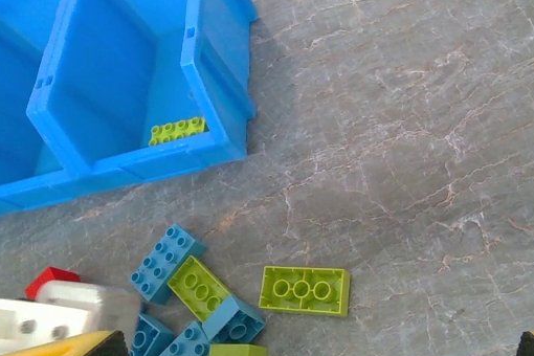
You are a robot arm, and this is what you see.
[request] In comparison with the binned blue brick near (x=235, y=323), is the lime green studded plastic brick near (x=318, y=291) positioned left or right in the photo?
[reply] right
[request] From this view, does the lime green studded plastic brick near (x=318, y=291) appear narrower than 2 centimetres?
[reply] no
